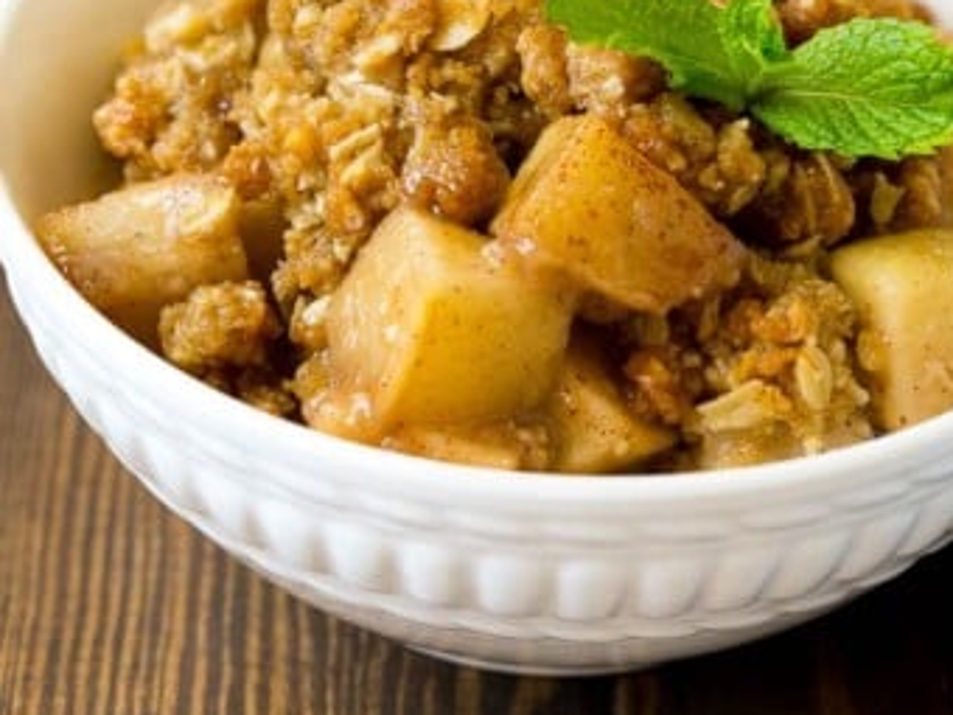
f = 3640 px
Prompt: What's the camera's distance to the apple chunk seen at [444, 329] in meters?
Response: About 0.40 m

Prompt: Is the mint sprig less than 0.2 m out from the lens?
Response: No

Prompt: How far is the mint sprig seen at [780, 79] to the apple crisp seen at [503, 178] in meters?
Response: About 0.04 m

